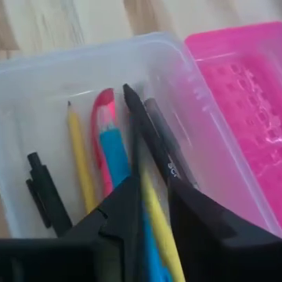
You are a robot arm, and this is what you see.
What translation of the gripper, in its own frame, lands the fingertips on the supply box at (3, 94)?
Left 8.2 cm, then up 3.1 cm, then forward 4.8 cm
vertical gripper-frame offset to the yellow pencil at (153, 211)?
Down 3.5 cm
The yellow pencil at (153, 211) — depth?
Roughly 14.9 cm
